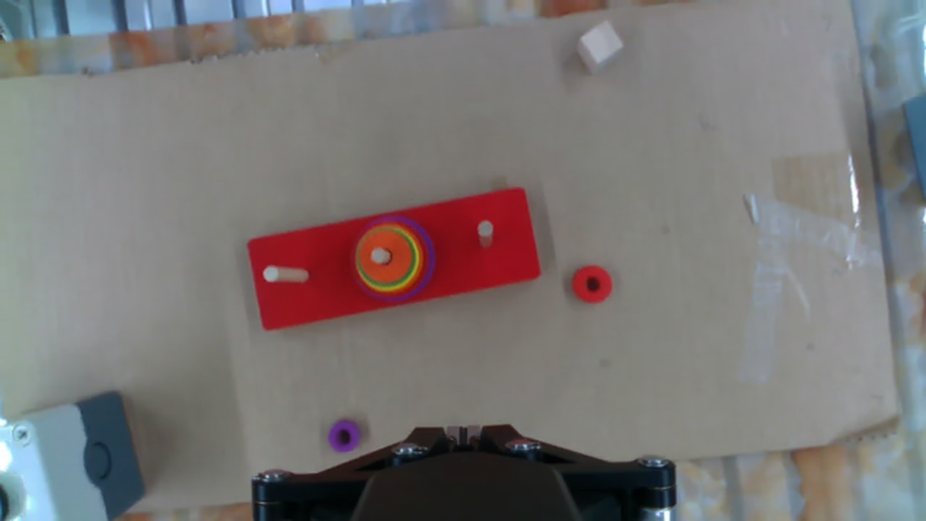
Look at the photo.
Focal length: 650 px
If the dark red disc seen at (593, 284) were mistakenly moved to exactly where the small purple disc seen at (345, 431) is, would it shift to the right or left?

left

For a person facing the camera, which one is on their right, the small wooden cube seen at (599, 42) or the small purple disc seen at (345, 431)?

the small purple disc

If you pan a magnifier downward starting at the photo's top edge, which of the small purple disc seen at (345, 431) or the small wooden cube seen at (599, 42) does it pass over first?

the small wooden cube

